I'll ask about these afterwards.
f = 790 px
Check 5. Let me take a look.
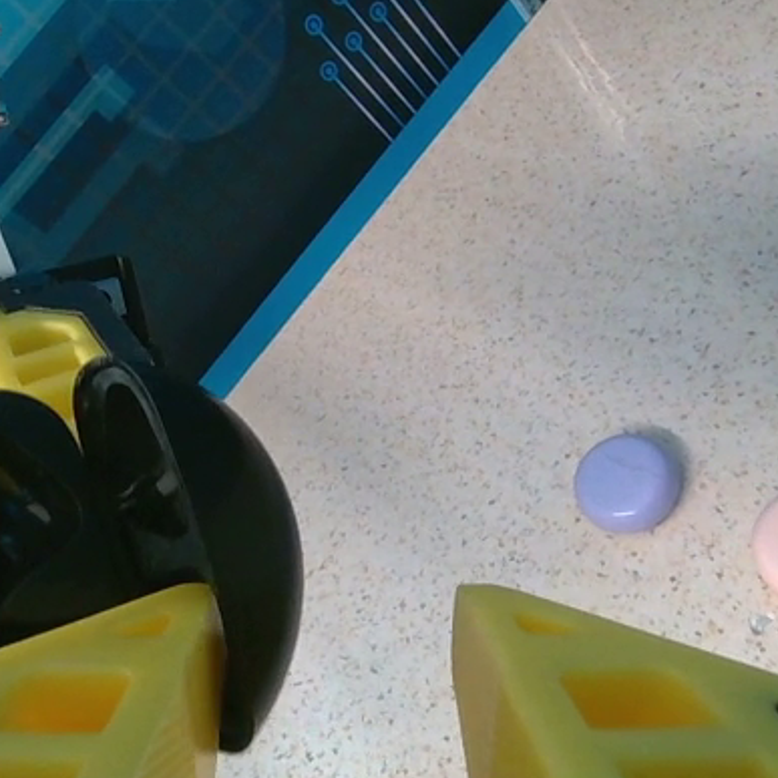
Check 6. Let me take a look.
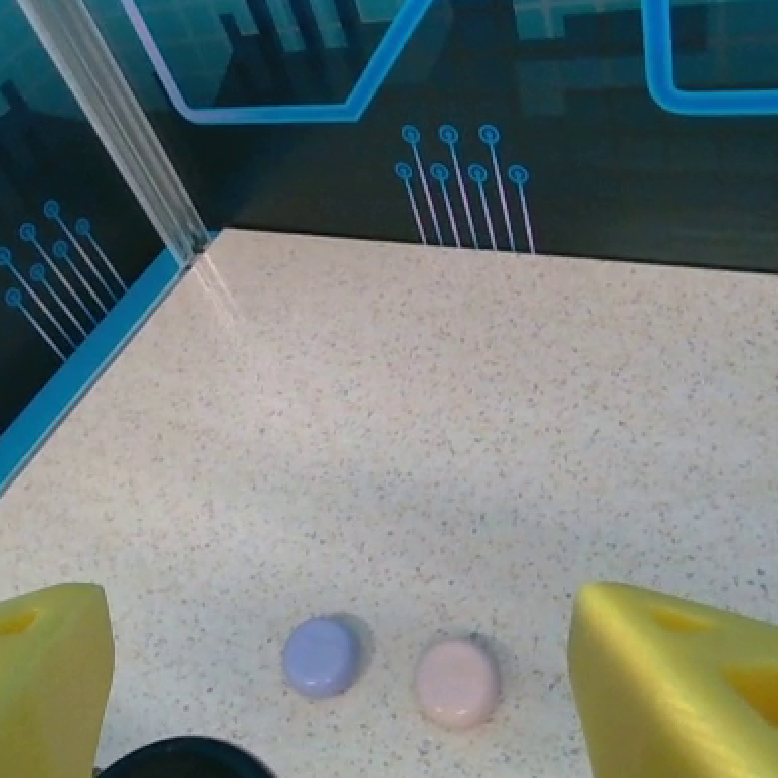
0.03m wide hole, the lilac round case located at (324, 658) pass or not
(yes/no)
no
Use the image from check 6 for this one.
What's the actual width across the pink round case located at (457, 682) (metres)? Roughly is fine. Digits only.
0.05
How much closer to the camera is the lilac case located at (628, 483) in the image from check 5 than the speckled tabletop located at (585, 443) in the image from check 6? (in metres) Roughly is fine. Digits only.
0.19
